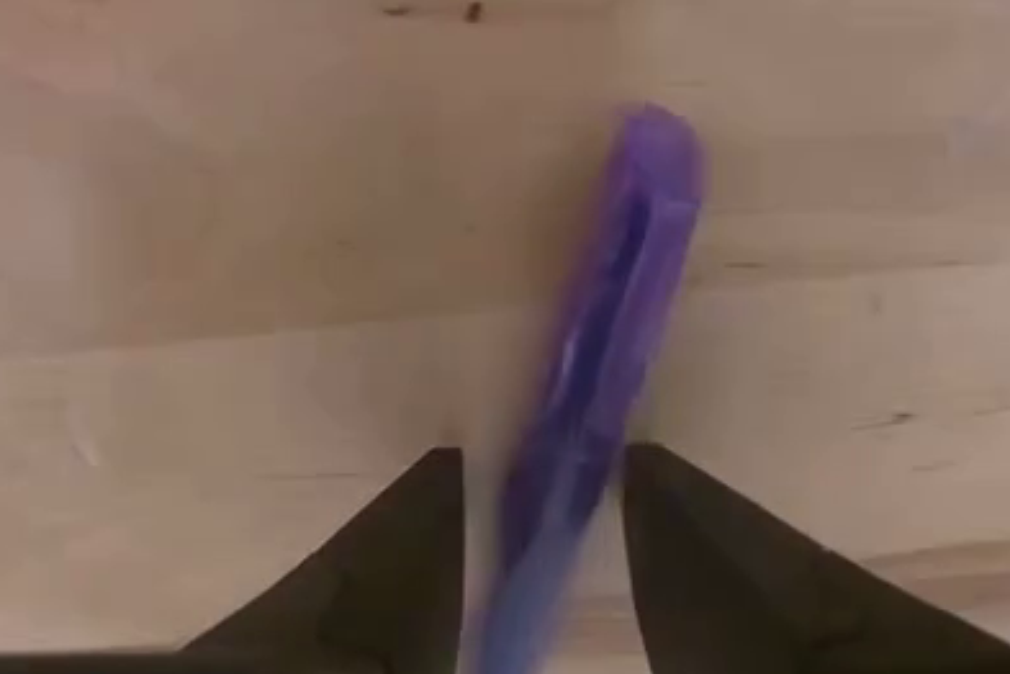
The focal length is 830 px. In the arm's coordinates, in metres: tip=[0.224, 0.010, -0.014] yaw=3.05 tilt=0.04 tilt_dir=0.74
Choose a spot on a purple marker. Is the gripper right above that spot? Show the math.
Purple marker: at (625, 281)
Where the gripper would land: (552, 478)
Error right in the picture ≈ 0.007 m
Error up in the picture ≈ 0.028 m
Picture right, in the arm's axes = (cos(yaw), sin(yaw)) = (cos(3.05), sin(3.05)) = (-0.996, 0.091)
Picture up, in the arm's axes = (-sin(yaw), cos(yaw)) = (-0.091, -0.996)
Move = error right × picture right + error up × picture up = 0.007 × (-0.996, 0.091) + 0.028 × (-0.091, -0.996) = (-0.010, -0.027) m
New position = tip + move = (0.224, 0.010) + (-0.010, -0.027) = (0.214, -0.017) m
Distance to move = √((-0.010)² + (-0.027)²) = 0.029 m
Lined up (within 0.02 m)? 0.029 ≥ 0.02, so no
